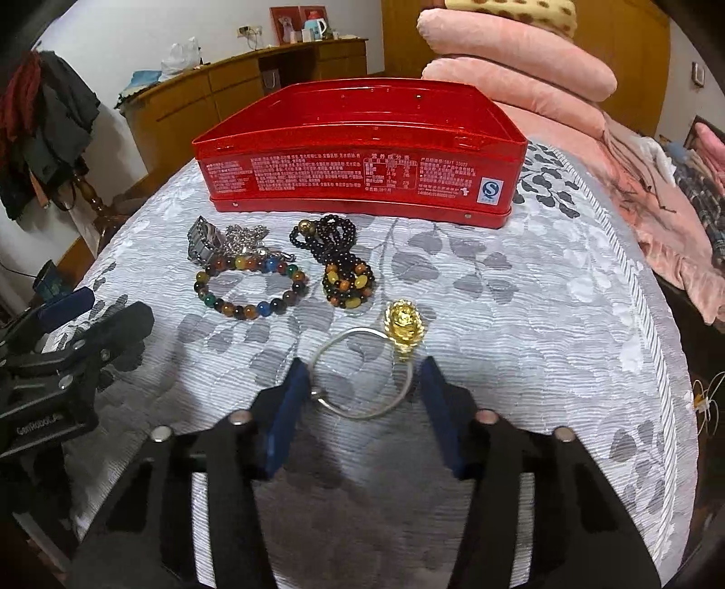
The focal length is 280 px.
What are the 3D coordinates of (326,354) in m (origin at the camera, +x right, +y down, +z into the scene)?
(-0.018, 0.027, 0.131)

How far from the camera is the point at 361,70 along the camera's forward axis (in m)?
2.002

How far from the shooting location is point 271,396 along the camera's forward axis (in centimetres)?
8.8

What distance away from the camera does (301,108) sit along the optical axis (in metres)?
0.319

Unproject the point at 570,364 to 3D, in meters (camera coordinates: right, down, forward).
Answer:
(0.111, 0.036, 0.116)

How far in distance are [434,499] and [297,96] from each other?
17.06 inches

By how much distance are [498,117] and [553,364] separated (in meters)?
0.208

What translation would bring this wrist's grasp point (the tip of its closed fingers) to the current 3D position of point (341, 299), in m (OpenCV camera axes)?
(-0.012, -0.035, 0.014)

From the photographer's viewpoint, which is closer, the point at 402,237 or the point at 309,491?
the point at 309,491

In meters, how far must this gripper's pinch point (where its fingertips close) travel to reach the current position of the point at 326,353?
0.022

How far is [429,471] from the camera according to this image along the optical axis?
0.312 feet

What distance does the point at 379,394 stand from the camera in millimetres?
118

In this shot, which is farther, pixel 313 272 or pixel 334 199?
pixel 334 199

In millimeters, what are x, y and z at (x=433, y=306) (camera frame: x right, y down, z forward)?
(37, 5, 144)

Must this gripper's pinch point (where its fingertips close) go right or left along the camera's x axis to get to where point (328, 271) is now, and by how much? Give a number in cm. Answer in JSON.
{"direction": "left", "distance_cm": 2.0}

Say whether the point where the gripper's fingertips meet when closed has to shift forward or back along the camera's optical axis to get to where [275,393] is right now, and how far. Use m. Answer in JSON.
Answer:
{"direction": "back", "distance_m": 0.039}

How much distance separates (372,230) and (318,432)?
0.428 feet

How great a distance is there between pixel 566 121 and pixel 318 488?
1.003 metres

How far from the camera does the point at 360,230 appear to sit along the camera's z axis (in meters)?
0.185

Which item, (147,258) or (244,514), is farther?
(147,258)

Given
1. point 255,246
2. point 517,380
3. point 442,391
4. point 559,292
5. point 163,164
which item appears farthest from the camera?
point 163,164

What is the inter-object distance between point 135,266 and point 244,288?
129 millimetres

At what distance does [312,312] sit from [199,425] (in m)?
0.084

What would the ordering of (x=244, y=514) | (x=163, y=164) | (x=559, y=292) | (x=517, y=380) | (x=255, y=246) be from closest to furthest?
(x=244, y=514) → (x=517, y=380) → (x=559, y=292) → (x=255, y=246) → (x=163, y=164)

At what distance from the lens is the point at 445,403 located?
0.280 ft

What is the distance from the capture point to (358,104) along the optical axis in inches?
12.20

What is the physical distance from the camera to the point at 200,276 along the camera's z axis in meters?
0.159
